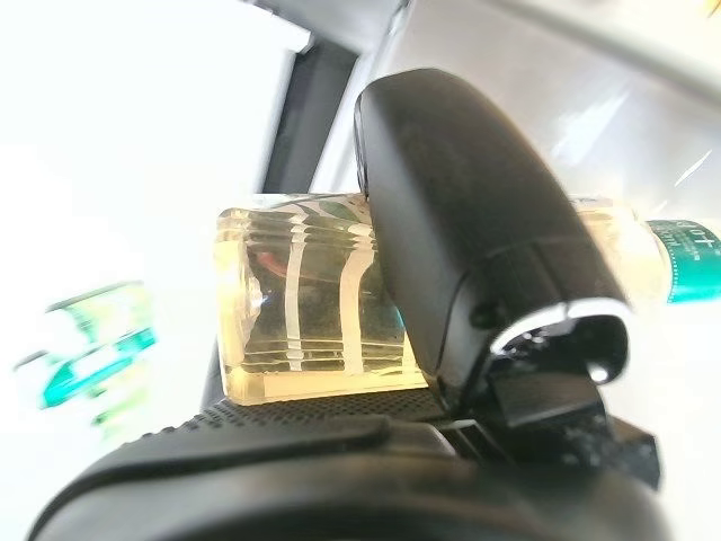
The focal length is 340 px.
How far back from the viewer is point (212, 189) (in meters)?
0.45

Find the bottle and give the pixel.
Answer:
(299, 310)

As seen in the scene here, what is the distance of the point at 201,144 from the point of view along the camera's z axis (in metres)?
0.42

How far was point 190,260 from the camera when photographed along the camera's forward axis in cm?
52.6

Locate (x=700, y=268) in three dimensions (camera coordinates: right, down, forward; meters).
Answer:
(0.093, 0.001, 0.092)

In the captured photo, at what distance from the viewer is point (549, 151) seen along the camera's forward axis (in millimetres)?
233

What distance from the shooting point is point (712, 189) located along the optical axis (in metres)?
0.20

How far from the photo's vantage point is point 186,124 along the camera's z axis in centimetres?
40.8

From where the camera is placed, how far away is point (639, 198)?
219mm

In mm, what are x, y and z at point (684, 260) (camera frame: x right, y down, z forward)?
(89, -1, 92)

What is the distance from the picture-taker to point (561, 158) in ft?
0.76
